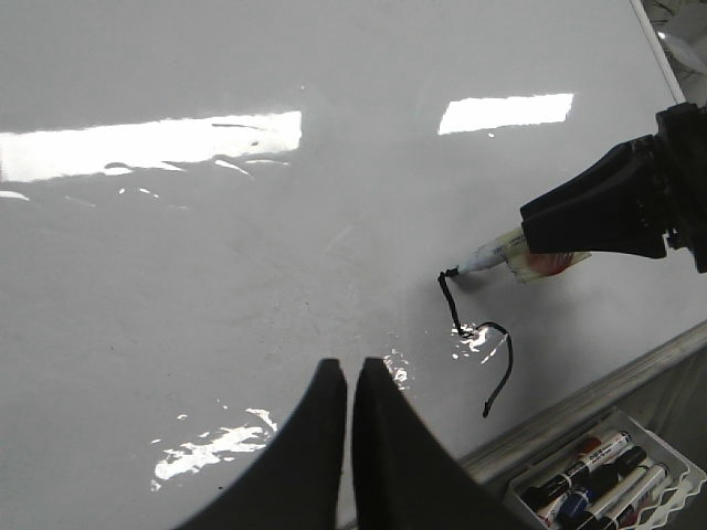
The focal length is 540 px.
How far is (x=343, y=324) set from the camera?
301 millimetres

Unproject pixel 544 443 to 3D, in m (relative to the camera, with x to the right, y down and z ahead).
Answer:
(0.123, 0.130, 0.356)

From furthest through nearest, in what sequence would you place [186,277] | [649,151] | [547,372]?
1. [547,372]
2. [649,151]
3. [186,277]

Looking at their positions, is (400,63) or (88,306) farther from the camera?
(400,63)

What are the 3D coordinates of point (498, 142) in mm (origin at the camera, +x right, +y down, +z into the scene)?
(111, -77, 419)

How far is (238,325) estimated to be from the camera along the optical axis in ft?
0.887

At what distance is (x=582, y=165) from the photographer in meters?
0.469

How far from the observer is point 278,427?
266mm

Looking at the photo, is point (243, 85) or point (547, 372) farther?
point (547, 372)

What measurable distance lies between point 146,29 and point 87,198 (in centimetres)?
10.2

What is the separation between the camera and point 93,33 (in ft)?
0.902

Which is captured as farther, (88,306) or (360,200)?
(360,200)

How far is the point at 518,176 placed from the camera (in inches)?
16.56

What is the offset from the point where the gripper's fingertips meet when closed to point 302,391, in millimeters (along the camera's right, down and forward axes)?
(-26, 42, 161)

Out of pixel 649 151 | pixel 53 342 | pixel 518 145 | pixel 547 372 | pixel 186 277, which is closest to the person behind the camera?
pixel 53 342

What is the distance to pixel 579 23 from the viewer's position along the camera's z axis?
21.04 inches

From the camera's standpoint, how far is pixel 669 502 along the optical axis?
53.4 centimetres

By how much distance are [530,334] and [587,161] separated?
180 mm

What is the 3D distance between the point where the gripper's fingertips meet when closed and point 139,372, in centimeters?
15.8

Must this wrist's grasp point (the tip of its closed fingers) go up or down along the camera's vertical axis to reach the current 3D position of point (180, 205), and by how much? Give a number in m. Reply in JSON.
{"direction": "up", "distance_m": 0.052}

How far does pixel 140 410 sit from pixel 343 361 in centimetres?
10.3

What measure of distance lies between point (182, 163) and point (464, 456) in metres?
0.228

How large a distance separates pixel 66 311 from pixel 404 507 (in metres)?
0.213

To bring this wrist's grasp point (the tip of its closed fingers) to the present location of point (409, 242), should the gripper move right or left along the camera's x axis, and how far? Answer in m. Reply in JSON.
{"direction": "right", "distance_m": 0.035}

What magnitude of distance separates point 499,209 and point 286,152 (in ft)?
0.556

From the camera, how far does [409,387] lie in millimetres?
312

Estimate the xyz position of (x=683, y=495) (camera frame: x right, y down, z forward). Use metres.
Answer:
(0.330, 0.253, 0.551)
